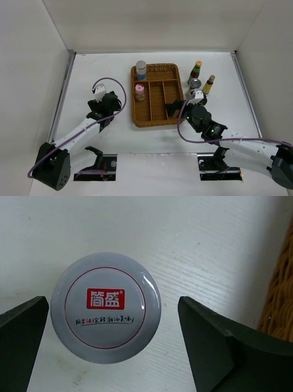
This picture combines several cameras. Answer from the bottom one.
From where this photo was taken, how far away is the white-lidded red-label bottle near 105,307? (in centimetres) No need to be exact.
Around 13 cm
